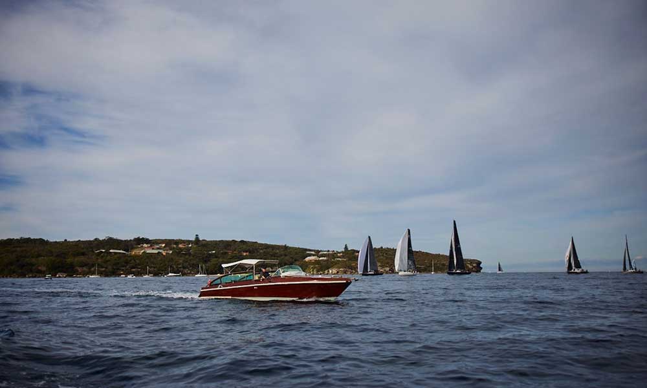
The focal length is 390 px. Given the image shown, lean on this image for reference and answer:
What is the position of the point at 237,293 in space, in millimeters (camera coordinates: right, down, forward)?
(-6826, 7849, 31172)

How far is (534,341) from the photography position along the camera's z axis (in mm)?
14367

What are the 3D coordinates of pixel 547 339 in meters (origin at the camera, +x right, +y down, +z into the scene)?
(8.25, 5.37, 14.52)

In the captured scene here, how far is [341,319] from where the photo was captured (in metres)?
20.8

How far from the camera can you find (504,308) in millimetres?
25109

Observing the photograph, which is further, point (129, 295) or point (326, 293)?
point (129, 295)

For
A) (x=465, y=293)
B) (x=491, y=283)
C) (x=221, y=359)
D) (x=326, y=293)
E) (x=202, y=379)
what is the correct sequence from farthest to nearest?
(x=491, y=283) > (x=465, y=293) > (x=326, y=293) > (x=221, y=359) > (x=202, y=379)

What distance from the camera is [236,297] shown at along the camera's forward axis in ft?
103

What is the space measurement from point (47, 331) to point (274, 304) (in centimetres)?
1404

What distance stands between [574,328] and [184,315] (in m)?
21.1

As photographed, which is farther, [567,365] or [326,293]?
[326,293]

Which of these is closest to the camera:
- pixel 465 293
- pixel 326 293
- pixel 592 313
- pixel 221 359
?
pixel 221 359

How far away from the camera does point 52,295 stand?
44.8 metres

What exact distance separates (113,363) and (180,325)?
8.46m

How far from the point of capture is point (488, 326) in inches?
702

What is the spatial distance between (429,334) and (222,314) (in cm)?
1348

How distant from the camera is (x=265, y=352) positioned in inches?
522

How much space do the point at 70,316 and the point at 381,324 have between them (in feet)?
62.8

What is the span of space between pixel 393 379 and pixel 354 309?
1609cm

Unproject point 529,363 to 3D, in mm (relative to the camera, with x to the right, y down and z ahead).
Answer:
(5837, 4792, 11172)

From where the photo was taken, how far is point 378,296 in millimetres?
37688

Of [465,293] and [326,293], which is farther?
[465,293]

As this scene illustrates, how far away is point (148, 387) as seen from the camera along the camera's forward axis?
935 centimetres
